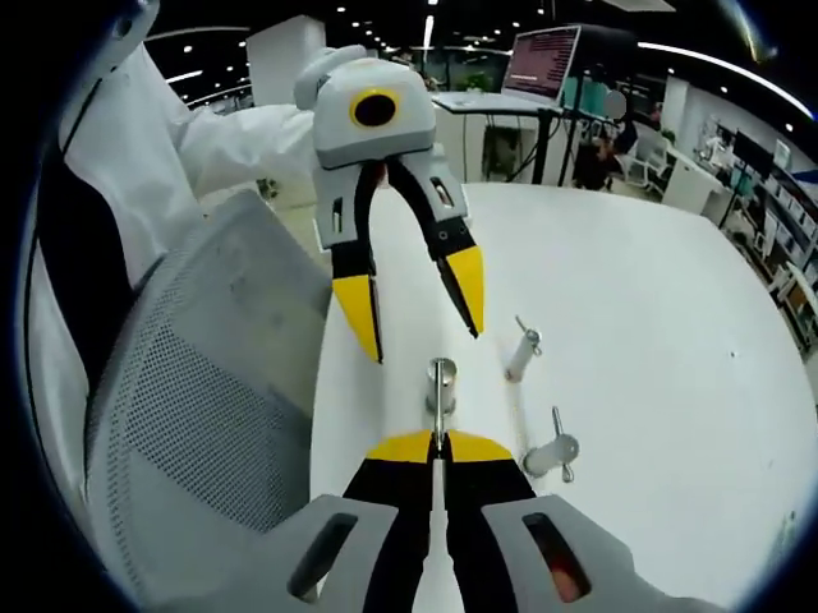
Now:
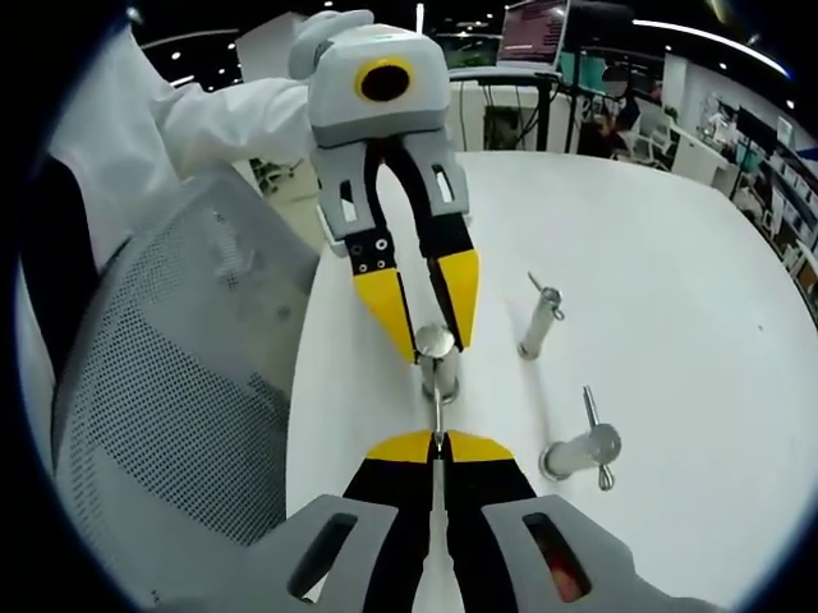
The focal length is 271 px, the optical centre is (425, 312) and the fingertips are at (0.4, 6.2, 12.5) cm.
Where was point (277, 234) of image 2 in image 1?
[296, 258]
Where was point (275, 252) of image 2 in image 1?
[293, 273]
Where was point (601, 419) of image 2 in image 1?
[564, 431]
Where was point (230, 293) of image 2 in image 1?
[254, 310]
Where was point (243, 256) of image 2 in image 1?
[265, 277]
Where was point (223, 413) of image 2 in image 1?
[248, 418]
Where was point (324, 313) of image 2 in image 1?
[337, 333]
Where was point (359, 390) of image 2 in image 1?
[373, 402]
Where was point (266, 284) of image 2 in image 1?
[284, 301]
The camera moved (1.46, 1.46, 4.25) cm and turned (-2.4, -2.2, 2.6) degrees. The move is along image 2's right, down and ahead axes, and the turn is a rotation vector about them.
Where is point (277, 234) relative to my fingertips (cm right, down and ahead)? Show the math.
Match in image 1: (296, 258)
Lens distortion: too large to triangulate
Depth ≈ 25.2 cm
Right of the camera ≈ -15.9 cm
Down from the camera ≈ -8.4 cm
Offset = (right, down, depth) - fingertips = (-15.9, -8.4, 25.2) - (0.4, 6.2, 12.5) = (-16.3, -14.6, 12.7) cm
If I closed now, would that point be between the fingertips? no
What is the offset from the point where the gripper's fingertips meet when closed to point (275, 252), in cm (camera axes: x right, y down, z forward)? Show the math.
Match in image 1: (293, 273)
Lens distortion: too large to triangulate
Depth ≈ 25.1 cm
Right of the camera ≈ -16.0 cm
Down from the camera ≈ -6.4 cm
Offset = (right, down, depth) - fingertips = (-16.0, -6.4, 25.1) - (0.4, 6.2, 12.5) = (-16.4, -12.6, 12.6) cm
If I closed now, would that point be between the fingertips? no
